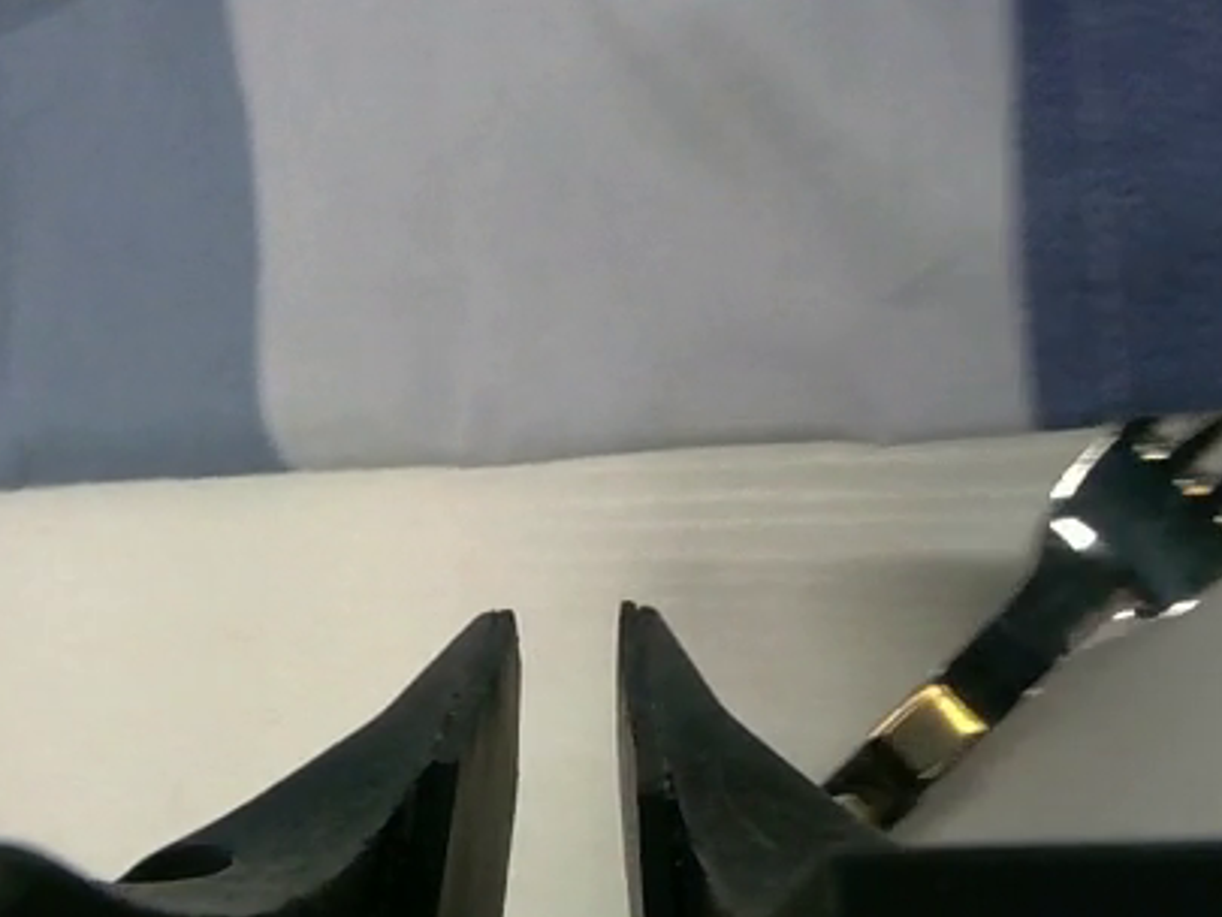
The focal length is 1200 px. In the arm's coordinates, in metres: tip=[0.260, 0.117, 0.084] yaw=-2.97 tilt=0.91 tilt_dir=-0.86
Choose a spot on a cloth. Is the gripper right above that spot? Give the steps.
Cloth: at (191, 107)
Where the gripper would land: (780, 550)
Gap right in the image: about -0.134 m
Gap up in the image: about 0.084 m
Image right, in the arm's axes = (cos(yaw), sin(yaw)) = (cos(-2.97), sin(-2.97)) = (-0.985, -0.171)
Image up, in the arm's axes = (-sin(yaw), cos(yaw)) = (0.171, -0.985)
Move = gap right * image right + gap up * image up = -0.134 * (-0.985, -0.171) + 0.084 * (0.171, -0.985) = (0.146, -0.060) m
Goal = tip + move = (0.260, 0.117) + (0.146, -0.060) = (0.406, 0.057) m
Length of the move = sqrt(0.146^2 + (-0.060)^2) = 0.158 m
Lined up (within 0.02 m)? 0.158 >= 0.02, so no
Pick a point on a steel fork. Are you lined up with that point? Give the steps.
Steel fork: at (1151, 526)
Where the gripper would land: (780, 550)
Gap right in the image: about 0.057 m
Gap up in the image: about 0.009 m
Image right, in the arm's axes = (cos(yaw), sin(yaw)) = (cos(-2.97), sin(-2.97)) = (-0.985, -0.171)
Image up, in the arm's axes = (-sin(yaw), cos(yaw)) = (0.171, -0.985)
Move = gap right * image right + gap up * image up = 0.057 * (-0.985, -0.171) + 0.009 * (0.171, -0.985) = (-0.055, -0.019) m
Goal = tip + move = (0.260, 0.117) + (-0.055, -0.019) = (0.205, 0.098) m
Length of the move = sqrt((-0.055)^2 + (-0.019)^2) = 0.058 m
Lined up (within 0.02 m)? 0.058 >= 0.02, so no
